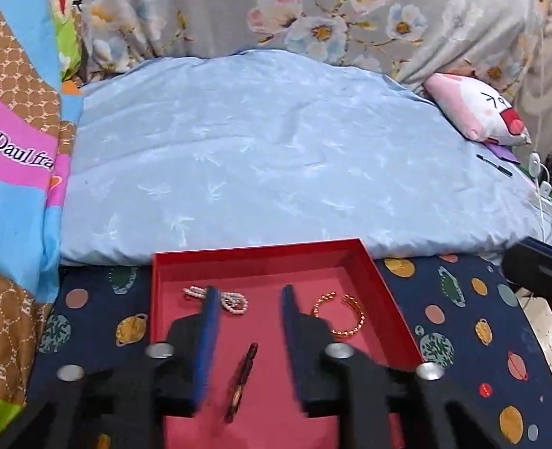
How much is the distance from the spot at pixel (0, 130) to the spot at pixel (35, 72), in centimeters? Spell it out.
sixteen centimetres
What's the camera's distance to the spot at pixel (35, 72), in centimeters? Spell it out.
thirty-six centimetres
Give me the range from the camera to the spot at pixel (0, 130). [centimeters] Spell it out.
twenty-nine centimetres
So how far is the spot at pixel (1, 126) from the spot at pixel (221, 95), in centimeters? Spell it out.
fifty-two centimetres
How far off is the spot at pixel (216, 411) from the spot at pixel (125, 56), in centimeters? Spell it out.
one hundred five centimetres
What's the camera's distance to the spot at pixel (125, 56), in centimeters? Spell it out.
eighty-two centimetres
